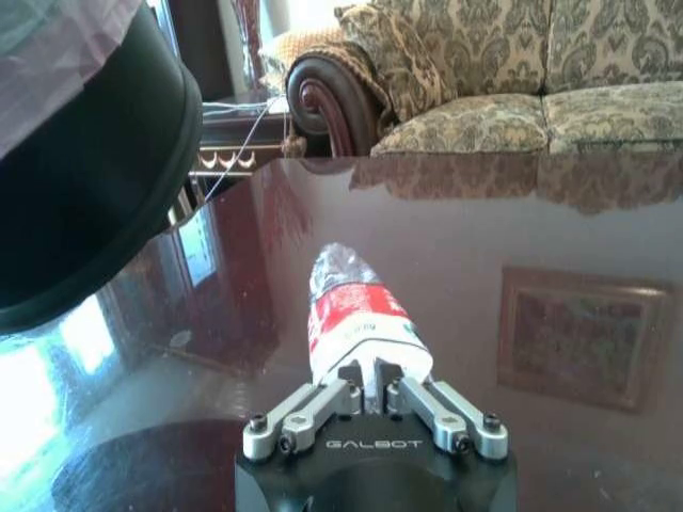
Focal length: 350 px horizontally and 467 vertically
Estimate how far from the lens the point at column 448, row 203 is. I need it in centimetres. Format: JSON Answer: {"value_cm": 54.8}
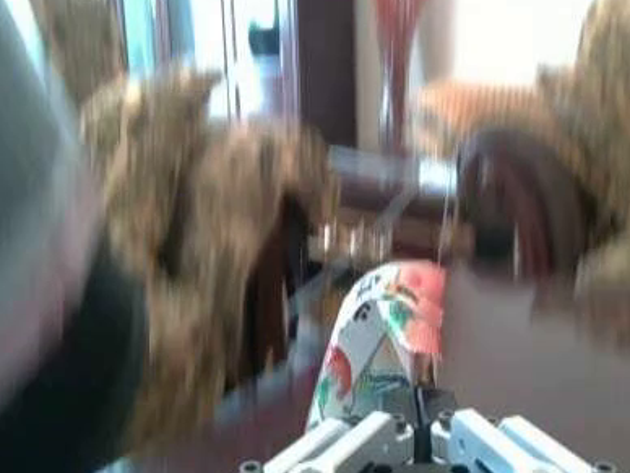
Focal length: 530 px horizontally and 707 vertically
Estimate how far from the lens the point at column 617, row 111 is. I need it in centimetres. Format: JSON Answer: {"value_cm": 125.4}
